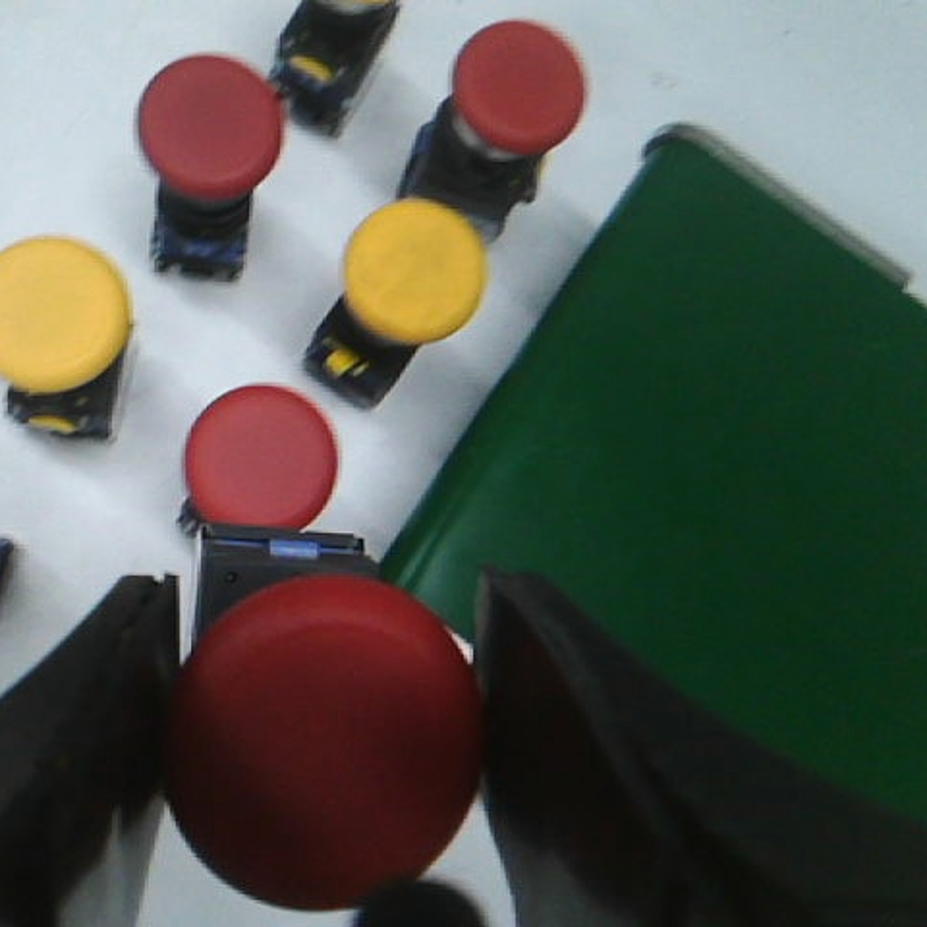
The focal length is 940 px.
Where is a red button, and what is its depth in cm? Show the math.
Position in the image: (319, 777)
Opposite edges: (168, 742), (481, 742)
Size in the image = 481 - 168 = 313 px
Physical size ≈ 3.6 cm
Depth = focal length × physical size / size in the image = 940 × 3.6 / 313 = 10.8 cm
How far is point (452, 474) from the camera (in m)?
0.246
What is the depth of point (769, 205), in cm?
26.8
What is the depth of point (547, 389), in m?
0.250
